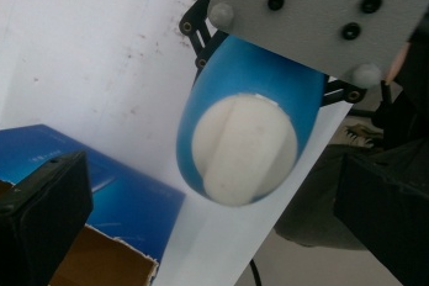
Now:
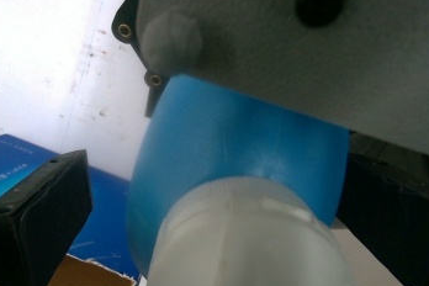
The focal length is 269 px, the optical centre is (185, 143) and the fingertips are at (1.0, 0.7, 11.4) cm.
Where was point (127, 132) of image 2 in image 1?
[155, 131]
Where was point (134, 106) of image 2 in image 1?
[163, 107]
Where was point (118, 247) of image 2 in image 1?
[143, 231]
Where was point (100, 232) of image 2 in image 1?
[125, 215]
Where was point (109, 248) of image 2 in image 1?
[134, 231]
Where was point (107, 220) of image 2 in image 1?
[132, 207]
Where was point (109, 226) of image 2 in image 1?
[134, 212]
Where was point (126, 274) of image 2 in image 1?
[149, 255]
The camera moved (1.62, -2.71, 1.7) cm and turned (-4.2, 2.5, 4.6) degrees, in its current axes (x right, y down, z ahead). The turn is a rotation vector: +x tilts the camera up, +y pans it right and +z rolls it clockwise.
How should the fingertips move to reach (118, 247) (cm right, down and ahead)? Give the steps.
In image 1: (143, 231)
Lens distortion: small
Without the rotation = (143, 231) rotated by (4.2, -2.5, -4.6) degrees = (138, 214)
Disparity in y = 214 − 247 = -33 px
Pixels from centre = 214 − 143 = 71 px
Depth = (focal length × move down − pixels from centre × move ahead) / disparity = (269 × (-2.71) − 71 × 1.7) / (-33) = (-728.99 − 120.7) / (-33) = -849.69 / (-33) = 25.7 cm
Right of the camera = (x − centre x) × depth / focal length = (118 − 185) × 25.7 / 269 = -6.4 cm
Down from the camera = (y − centre y) × depth / focal length = (247 − 143) × 25.7 / 269 = 9.9 cm
Offset = (right, down, depth) − fingertips = (-6.4, 9.9, 25.7) − (1.0, 0.7, 11.4) = (-7.4, 9.2, 14.3) cm
Between the fingers? no
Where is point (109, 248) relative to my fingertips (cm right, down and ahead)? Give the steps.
In image 1: (134, 231)
Lens distortion: small
Without the rotation = (134, 231) rotated by (4.2, -2.5, -4.6) degrees = (129, 215)
Disparity in y = 215 − 248 = -33 px
Pixels from centre = 215 − 143 = 72 px
Depth = (focal length × move down − pixels from centre × move ahead) / disparity = (269 × (-2.71) − 72 × 1.7) / (-33) = (-728.99 − 122.4) / (-33) = -851.39 / (-33) = 25.8 cm
Right of the camera ≈ -7.4 cm
Down from the camera ≈ 10.2 cm
Offset = (right, down, depth) − fingertips = (-7.4, 10.2, 25.8) − (1.0, 0.7, 11.4) = (-8.4, 9.5, 14.4) cm
Between the fingers? no
